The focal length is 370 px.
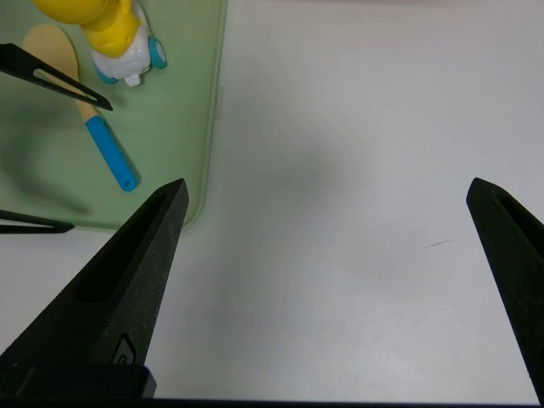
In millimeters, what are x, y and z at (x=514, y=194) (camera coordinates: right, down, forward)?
(198, -8, 287)

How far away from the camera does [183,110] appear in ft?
1.086

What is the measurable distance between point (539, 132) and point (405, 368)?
0.222 m

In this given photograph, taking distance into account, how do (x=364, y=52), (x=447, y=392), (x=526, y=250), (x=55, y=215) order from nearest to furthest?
(x=526, y=250)
(x=447, y=392)
(x=364, y=52)
(x=55, y=215)

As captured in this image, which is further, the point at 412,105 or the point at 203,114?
the point at 203,114

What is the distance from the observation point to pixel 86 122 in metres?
0.327

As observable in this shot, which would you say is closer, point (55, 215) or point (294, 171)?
point (294, 171)

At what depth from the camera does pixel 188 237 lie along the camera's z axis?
12.68 inches

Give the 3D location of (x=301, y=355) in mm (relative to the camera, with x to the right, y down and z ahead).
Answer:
(24, 124, 299)

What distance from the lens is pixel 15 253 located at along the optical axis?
0.343 metres

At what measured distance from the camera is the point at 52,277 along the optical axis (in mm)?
337

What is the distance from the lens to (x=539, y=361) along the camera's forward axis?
0.251 ft

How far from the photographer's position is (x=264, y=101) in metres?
0.323

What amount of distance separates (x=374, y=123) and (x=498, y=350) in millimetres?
208

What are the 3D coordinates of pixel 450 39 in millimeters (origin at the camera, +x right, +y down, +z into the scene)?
(153, -141, 305)

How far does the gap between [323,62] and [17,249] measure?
0.321 metres

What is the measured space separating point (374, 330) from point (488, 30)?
0.271m

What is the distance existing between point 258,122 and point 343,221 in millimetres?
113

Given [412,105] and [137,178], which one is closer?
[412,105]

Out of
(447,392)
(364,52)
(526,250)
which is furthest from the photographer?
(364,52)

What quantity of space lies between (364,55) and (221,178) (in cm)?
16.3

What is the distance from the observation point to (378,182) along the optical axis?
0.303 metres

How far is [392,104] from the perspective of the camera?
0.307m
